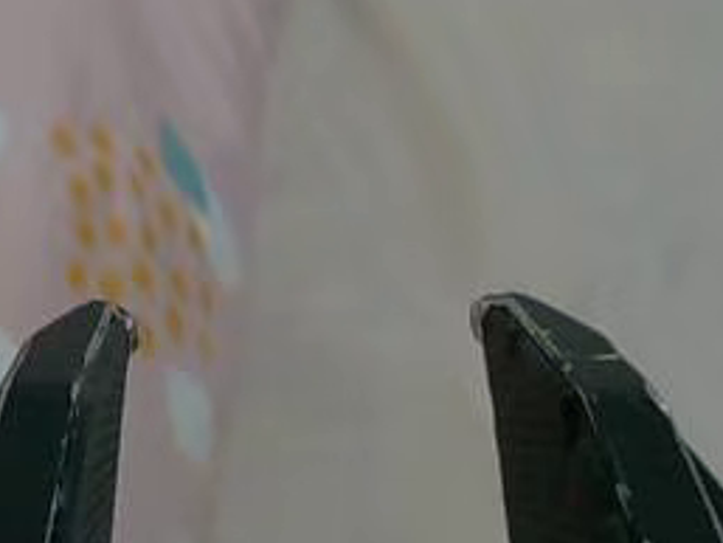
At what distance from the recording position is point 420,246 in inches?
16.23

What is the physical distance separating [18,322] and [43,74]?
73 mm

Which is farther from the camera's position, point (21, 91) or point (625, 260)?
point (625, 260)

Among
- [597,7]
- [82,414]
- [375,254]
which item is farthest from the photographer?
[597,7]

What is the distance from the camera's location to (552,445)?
9.5 centimetres

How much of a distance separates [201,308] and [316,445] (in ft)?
0.300

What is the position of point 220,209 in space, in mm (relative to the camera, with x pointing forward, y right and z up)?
(302, -38, 17)

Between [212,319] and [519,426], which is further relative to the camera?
[212,319]

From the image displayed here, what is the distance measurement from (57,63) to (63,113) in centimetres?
1.9

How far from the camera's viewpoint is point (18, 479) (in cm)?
7.9

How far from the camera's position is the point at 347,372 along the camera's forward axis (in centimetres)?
36.7

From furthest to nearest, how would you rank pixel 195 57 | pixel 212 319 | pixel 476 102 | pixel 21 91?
1. pixel 476 102
2. pixel 195 57
3. pixel 212 319
4. pixel 21 91

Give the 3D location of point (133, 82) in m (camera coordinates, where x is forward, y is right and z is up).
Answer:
(0.289, -0.060, 0.049)

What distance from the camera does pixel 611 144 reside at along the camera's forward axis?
0.467 m

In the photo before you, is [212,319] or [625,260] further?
[625,260]

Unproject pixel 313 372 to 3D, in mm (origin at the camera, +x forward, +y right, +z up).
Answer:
(365, -16, -31)

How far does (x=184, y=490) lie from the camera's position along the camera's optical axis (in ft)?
0.779

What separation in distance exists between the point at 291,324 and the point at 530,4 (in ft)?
0.770

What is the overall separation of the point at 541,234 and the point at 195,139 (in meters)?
0.162

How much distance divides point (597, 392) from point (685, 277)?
34.2 centimetres

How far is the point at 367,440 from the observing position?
1.146 feet

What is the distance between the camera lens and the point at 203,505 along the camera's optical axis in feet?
0.807

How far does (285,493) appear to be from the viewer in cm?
33.2
